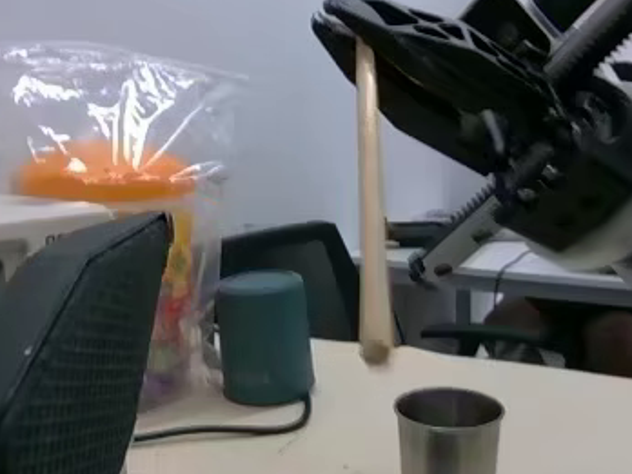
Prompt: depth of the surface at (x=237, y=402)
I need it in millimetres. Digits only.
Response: 679

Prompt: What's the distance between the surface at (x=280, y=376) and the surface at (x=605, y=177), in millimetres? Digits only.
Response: 487

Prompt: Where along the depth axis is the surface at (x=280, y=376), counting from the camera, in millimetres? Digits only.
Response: 679

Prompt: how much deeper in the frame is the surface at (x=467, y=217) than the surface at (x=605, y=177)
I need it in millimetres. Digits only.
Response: 40

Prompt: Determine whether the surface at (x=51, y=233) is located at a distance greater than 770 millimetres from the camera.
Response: nope

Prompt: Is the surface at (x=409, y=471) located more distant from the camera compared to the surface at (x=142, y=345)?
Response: yep

